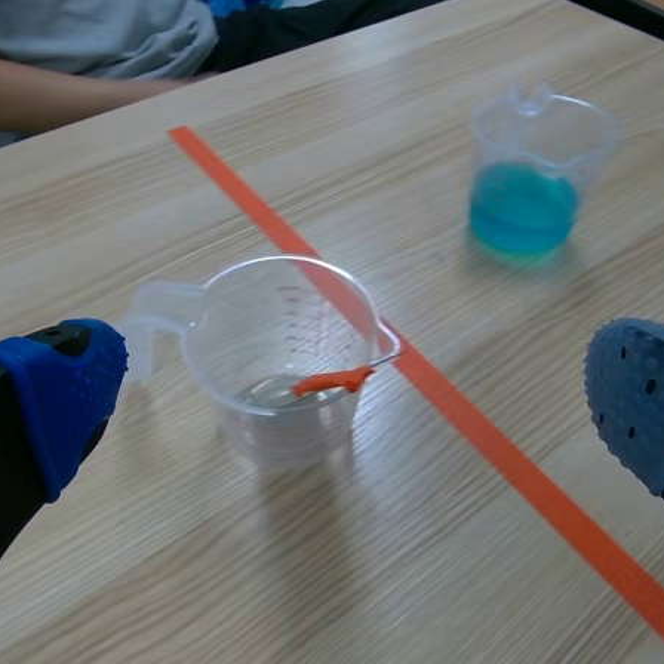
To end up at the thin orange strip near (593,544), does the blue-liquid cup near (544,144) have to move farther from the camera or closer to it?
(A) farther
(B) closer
B
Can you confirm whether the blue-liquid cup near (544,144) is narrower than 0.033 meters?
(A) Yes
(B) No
B
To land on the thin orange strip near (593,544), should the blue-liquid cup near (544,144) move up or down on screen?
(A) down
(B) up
A
